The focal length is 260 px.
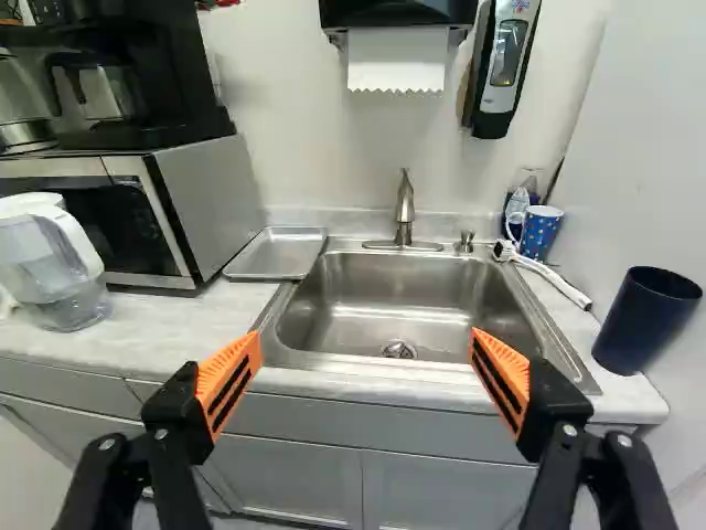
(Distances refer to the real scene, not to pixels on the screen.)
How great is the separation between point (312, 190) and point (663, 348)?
2.971ft

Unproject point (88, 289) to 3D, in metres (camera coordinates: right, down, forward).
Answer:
(-0.558, 0.029, 0.521)

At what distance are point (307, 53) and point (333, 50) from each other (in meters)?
0.072

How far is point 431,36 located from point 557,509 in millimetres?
704

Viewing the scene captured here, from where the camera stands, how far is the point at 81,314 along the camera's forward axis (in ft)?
1.721

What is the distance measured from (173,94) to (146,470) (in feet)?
2.351

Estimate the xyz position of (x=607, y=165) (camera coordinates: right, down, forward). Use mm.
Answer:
(521, -236, 551)

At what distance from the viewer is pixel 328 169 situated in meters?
0.849

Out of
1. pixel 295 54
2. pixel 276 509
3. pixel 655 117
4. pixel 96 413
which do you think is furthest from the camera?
pixel 276 509

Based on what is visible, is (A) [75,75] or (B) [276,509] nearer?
(A) [75,75]

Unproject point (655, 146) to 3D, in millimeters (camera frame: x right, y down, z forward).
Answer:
(508, -225, 439)

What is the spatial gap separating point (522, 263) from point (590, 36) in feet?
1.837

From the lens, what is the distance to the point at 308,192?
895 mm

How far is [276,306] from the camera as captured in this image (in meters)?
0.602

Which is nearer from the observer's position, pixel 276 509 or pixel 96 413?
pixel 96 413

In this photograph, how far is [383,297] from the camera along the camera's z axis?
2.866 ft

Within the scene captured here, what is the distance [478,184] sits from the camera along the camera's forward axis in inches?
32.46

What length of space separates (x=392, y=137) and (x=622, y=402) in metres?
0.784

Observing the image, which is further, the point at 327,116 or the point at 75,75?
the point at 327,116

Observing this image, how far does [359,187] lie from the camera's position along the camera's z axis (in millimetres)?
870

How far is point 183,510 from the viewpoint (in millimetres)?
79

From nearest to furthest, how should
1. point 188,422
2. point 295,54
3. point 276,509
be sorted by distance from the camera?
point 188,422 → point 295,54 → point 276,509

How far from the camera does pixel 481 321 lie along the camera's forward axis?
2.610 ft
